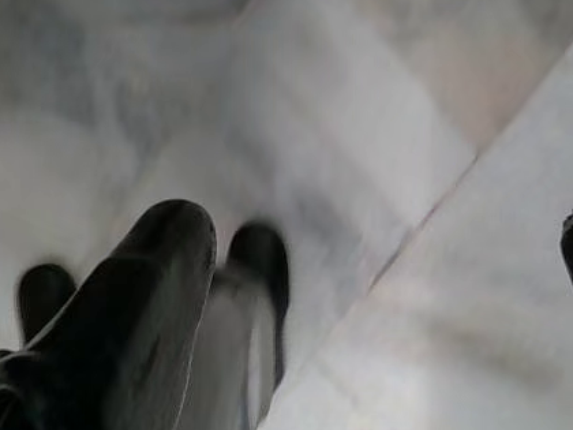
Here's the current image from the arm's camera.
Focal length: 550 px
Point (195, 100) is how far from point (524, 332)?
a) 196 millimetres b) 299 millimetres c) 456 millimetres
c) 456 millimetres
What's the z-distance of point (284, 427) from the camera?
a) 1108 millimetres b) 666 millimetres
b) 666 millimetres
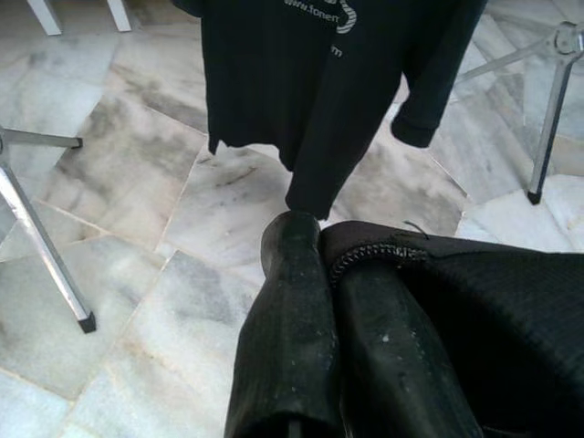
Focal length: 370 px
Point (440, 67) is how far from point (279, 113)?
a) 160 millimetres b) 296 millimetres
b) 296 millimetres
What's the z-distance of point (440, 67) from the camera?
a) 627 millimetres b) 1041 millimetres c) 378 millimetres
c) 378 millimetres
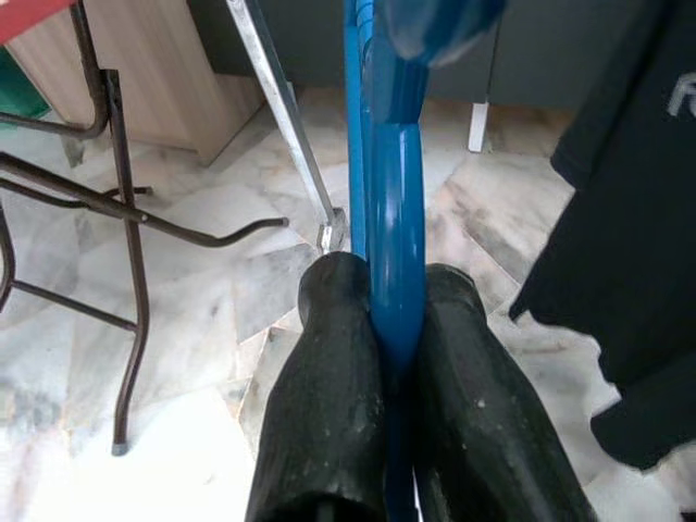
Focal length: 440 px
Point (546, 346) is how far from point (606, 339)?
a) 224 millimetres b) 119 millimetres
a) 224 millimetres
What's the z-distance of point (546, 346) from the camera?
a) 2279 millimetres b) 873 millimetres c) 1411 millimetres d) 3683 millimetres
b) 873 millimetres
